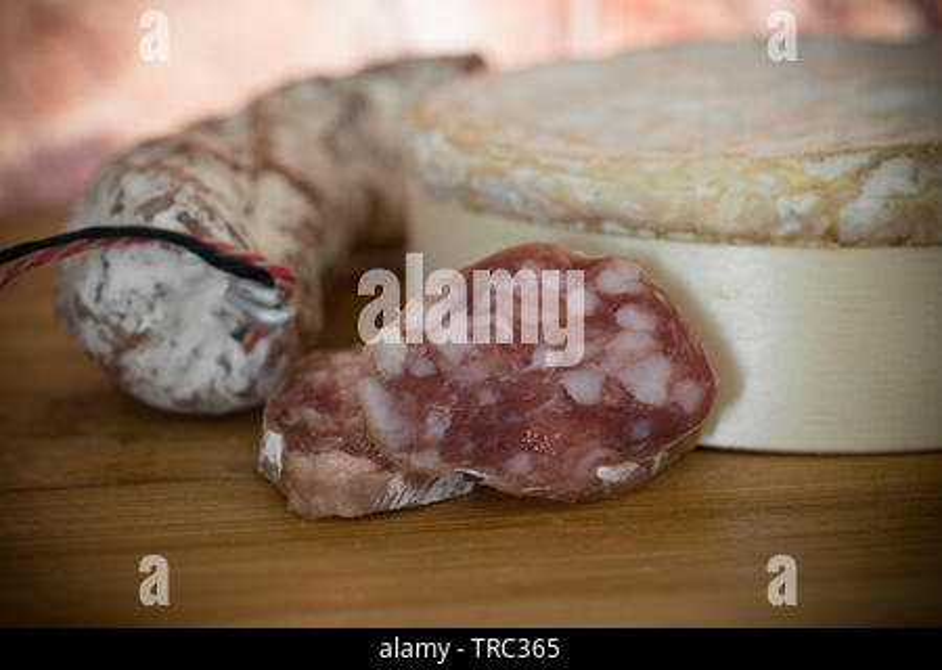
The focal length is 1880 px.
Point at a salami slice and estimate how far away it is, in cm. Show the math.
Pixel: (534, 388)
Opposite edges: (363, 396), (710, 371)
Size in pixels = √((710 - 363)² + (396 - 371)²) = 348 px
True size ≈ 5.5 cm
Distance = focal length × true size / size in pixels = 1880 × 5.5 / 348 = 29.7 cm
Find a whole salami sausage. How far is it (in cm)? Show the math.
Pixel: (241, 204)
Opposite edges: (99, 363), (472, 57)
Size in pixels = √((472 - 99)² + (363 - 57)²) = 482 px
True size ≈ 8.9 cm
Distance = focal length × true size / size in pixels = 1880 × 8.9 / 482 = 34.7 cm
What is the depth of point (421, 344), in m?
0.296
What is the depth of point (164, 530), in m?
0.302
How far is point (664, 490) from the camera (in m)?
0.310
